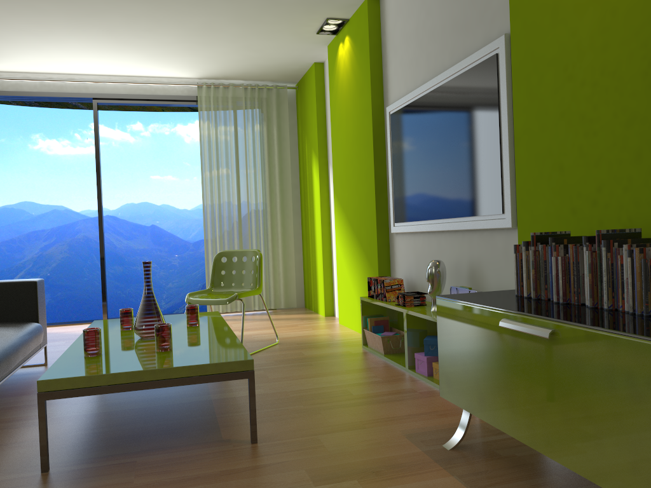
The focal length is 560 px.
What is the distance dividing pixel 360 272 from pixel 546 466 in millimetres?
2830

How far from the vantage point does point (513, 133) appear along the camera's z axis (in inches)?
108

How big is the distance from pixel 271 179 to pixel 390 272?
2598 mm

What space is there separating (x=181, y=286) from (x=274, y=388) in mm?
9622

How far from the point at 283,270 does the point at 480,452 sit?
452 centimetres

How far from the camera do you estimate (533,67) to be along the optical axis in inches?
94.8

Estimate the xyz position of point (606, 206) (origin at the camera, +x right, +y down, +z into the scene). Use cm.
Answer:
(102, -14, 204)

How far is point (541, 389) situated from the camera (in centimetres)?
163

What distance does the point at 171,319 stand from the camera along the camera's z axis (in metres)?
3.61

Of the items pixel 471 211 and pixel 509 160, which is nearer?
pixel 509 160

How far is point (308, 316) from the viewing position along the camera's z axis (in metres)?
5.92

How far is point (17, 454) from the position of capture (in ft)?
7.53

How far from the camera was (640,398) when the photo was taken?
1.29 m

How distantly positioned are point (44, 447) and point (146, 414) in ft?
2.26

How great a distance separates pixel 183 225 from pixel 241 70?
271 inches

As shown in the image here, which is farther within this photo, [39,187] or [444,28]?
[39,187]

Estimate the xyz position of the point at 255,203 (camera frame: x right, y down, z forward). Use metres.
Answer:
(-0.79, -0.46, 6.41)

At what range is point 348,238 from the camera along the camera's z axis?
4.98 meters

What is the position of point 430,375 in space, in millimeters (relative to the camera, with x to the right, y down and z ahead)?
(595, 746, 3188)

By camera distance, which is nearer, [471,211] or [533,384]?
[533,384]

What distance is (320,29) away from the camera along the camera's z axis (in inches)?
192

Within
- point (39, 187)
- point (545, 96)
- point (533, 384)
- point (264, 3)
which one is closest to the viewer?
point (533, 384)

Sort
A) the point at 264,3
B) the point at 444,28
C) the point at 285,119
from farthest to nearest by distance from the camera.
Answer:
the point at 285,119 → the point at 264,3 → the point at 444,28
